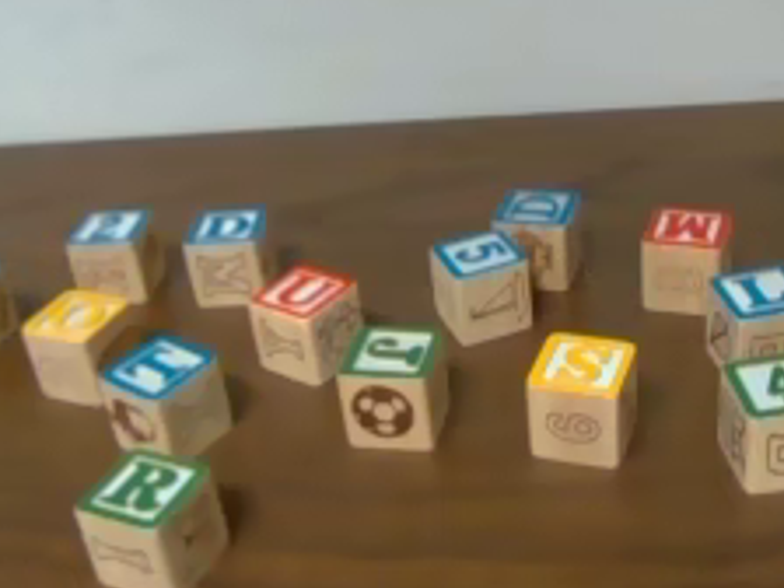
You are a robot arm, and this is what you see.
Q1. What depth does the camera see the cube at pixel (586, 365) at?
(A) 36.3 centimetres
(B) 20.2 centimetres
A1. (A)

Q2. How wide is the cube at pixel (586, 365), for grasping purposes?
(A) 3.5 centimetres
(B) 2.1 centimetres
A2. (A)

